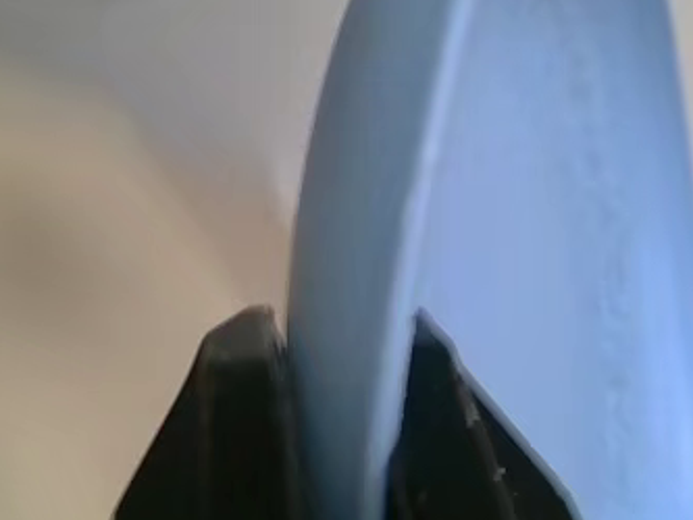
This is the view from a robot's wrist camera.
1. please estimate depth for pixel (157, 475)
61 mm
2. Which sits in front relative to the camera, pixel (363, 46) or pixel (654, 508)?
pixel (363, 46)
3. camera to pixel (671, 200) longer than camera to the blue plate at (544, 240)?
yes
4. In this image, which is closer: pixel (413, 277) or pixel (656, 236)?
pixel (413, 277)
5. What distance separates pixel (383, 338) from the camera?
68 mm
